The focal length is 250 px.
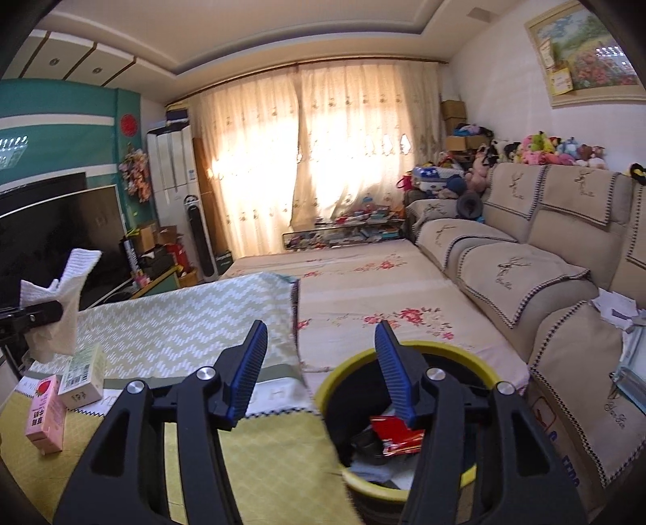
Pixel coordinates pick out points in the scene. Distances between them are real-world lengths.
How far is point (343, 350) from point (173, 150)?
2595 millimetres

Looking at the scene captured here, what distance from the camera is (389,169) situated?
2668 mm

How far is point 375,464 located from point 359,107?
301.1 cm

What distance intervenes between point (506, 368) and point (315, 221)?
2.523 m

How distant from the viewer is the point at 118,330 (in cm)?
36.4

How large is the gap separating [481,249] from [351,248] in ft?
4.688

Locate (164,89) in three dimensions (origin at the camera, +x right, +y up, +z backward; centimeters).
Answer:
(-186.9, 210.8, -197.0)

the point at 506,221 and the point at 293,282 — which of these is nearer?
the point at 293,282

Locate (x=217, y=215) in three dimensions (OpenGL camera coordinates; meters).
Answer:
(-1.276, 0.609, -2.839)

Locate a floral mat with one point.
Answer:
(363, 291)

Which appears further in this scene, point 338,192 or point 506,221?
point 338,192

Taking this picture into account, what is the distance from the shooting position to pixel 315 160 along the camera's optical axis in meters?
2.682

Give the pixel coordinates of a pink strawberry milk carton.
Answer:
[45,412]

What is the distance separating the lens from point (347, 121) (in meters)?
2.483

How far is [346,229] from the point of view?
264.6 cm

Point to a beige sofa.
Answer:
[545,283]

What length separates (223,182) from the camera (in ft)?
9.028

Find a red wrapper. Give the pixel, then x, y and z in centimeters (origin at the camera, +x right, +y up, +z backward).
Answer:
[398, 434], at (10.6, -23.2, -26.9)

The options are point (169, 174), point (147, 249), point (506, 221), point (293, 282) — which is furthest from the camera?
point (169, 174)

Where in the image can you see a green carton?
(83, 374)

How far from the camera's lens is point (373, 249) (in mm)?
2328

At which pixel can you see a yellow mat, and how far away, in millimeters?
(275,465), 153 millimeters

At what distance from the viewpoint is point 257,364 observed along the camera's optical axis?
0.097 meters
